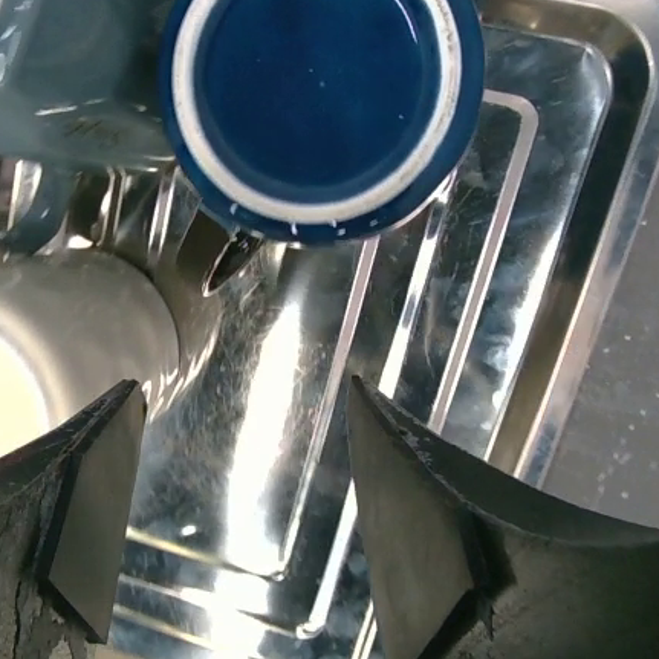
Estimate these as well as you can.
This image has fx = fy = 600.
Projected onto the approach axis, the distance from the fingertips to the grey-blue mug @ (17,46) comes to 5.1 centimeters.
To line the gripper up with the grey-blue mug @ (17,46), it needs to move 5.0 centimeters to the left.
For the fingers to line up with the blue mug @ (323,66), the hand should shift 1.9 centimeters to the right.
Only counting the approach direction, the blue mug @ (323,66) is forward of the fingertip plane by 6.0 centimeters.
